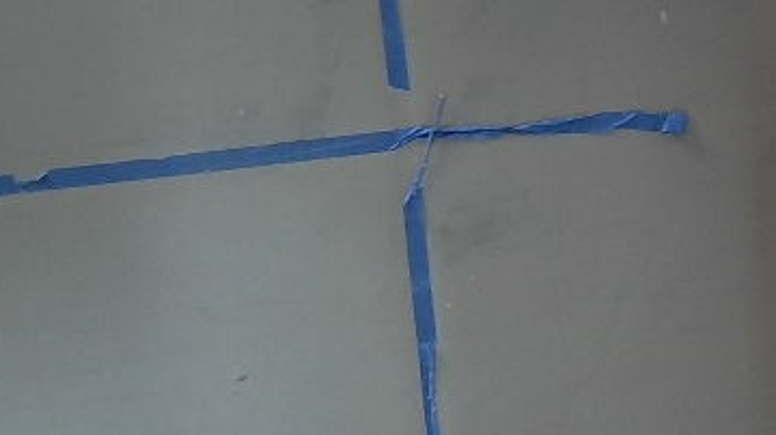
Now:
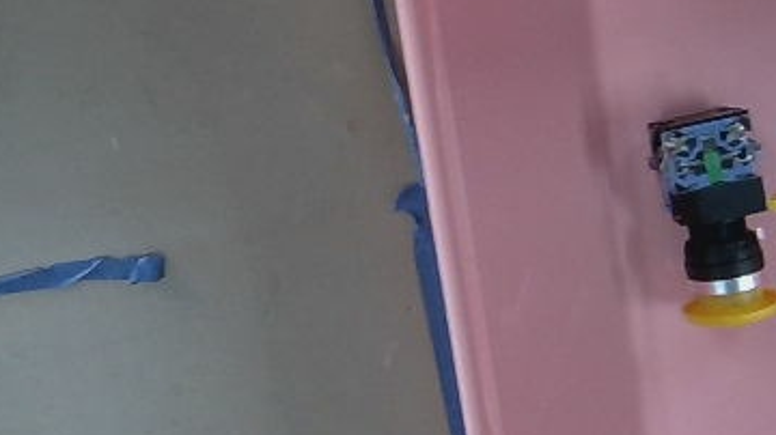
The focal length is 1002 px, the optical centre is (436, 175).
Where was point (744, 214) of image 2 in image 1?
out of view
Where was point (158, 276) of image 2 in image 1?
[681, 131]
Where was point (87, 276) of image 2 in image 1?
[622, 126]
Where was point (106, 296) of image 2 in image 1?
[635, 143]
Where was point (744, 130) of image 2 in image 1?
out of view
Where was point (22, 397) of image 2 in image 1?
[551, 224]
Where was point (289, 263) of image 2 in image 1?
out of view
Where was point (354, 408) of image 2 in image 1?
out of view
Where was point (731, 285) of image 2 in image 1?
out of view
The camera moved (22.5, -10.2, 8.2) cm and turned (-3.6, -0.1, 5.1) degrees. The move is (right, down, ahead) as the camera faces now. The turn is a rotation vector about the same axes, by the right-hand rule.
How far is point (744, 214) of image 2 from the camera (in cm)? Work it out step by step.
In image 1: out of view, so can't triangulate
Estimated depth ≈ 36.1 cm
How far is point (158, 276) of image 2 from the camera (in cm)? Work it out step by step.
In image 1: (681, 131)
Lens distortion: small
Without the rotation = (681, 131) rotated by (3.6, 0.1, -5.1) degrees = (676, 46)
Parallax in x = 676 − 158 = 518 px
Pixels from centre = 676 − 436 = 240 px
Depth = (focal length × move right − pixels from centre × move ahead) ÷ parallax = (1002 × 22.5 − 240 × 8.2) ÷ 518 = (22545 − 1968) ÷ 518 = 20577 ÷ 518 = 39.7 cm
